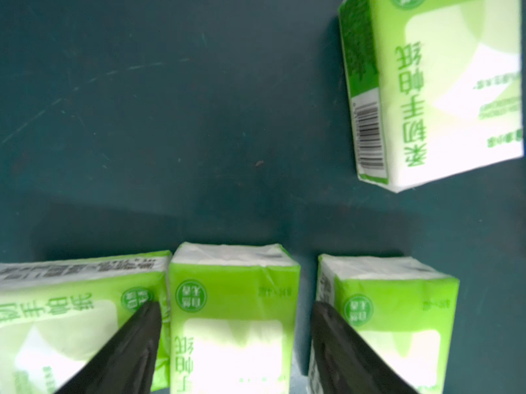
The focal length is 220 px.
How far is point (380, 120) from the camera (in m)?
0.086
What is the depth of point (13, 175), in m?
0.103
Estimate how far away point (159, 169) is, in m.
0.105
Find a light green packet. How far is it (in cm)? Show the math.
Location: (234, 286)
Opposite edges: (172, 318), (294, 318)
Apparent size = 294 - 172 = 122 px
True size ~ 4.9 cm
Distance from the camera = focal length * true size / apparent size = 220 * 4.9 / 122 = 8.8 cm
